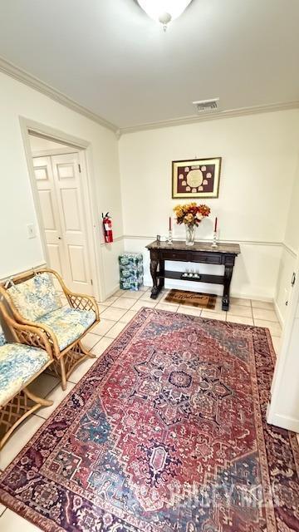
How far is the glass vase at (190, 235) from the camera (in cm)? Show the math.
Endpoints: (190, 225), (190, 246)
True size ≈ 29.5 cm
Size in pixels = 246 − 225 = 21 px
Focal length ≈ 220 px
Distance from the camera = focal length × true size ÷ size in pixels = 220 × 29.5 ÷ 21 = 309.0 cm
